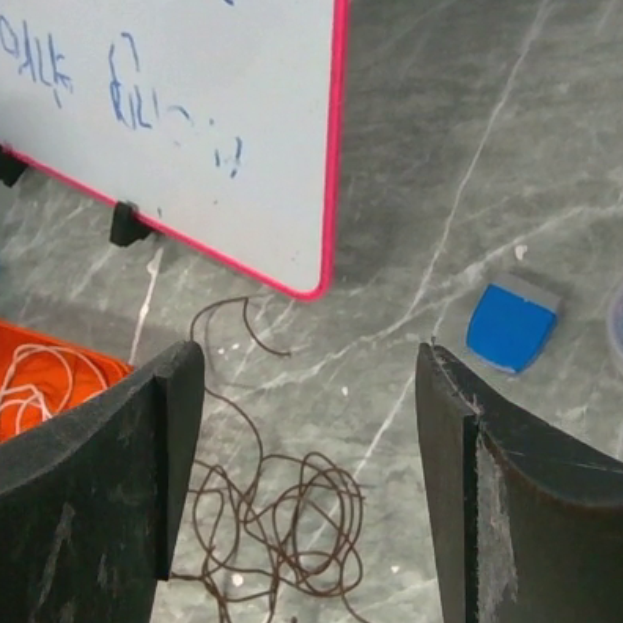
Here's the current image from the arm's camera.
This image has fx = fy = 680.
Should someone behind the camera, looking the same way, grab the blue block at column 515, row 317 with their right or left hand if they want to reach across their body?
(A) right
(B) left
(B)
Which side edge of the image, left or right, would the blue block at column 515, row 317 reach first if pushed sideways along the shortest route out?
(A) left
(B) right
(B)
